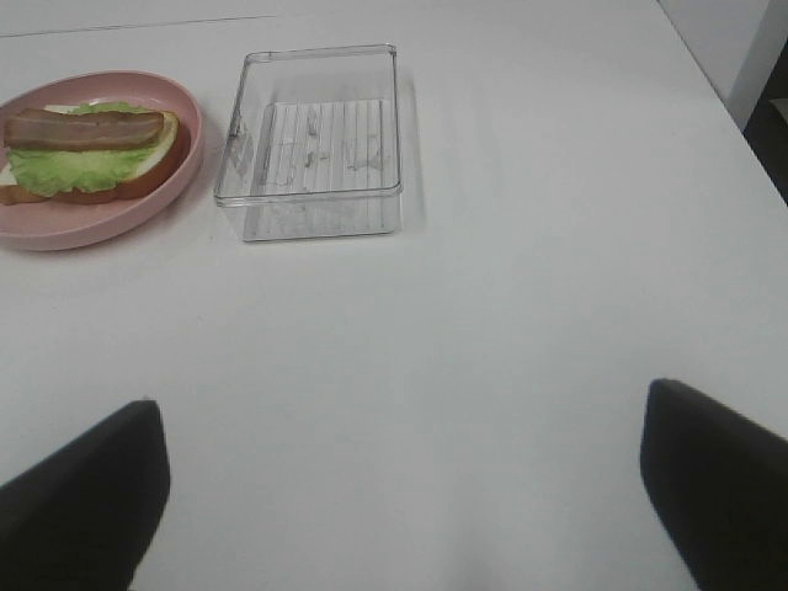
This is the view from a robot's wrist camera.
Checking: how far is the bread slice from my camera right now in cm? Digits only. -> 49.2
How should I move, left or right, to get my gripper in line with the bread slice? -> left
